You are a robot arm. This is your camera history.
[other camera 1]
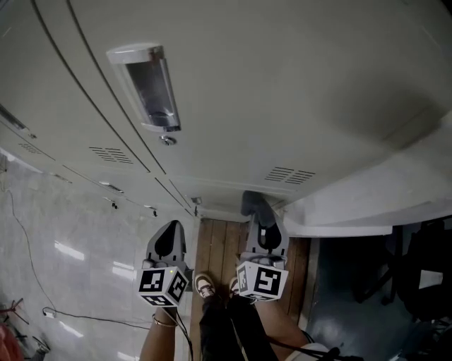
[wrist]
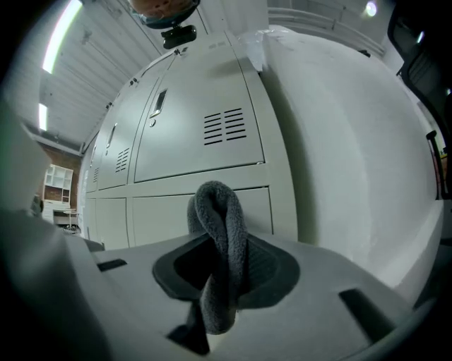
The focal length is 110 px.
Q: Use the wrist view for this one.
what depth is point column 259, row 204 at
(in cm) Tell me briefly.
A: About 12.8 centimetres.
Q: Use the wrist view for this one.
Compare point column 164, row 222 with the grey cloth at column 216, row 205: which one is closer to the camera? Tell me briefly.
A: The grey cloth at column 216, row 205 is the nearer one.
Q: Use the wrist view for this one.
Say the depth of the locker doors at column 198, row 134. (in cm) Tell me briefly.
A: The depth is 16.9 centimetres.
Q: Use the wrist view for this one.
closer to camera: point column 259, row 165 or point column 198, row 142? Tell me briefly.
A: point column 259, row 165
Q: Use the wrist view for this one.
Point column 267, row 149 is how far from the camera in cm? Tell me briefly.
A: Close to 13.8 centimetres.
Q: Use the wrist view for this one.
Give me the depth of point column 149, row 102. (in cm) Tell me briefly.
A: Somewhere near 23.8 centimetres.
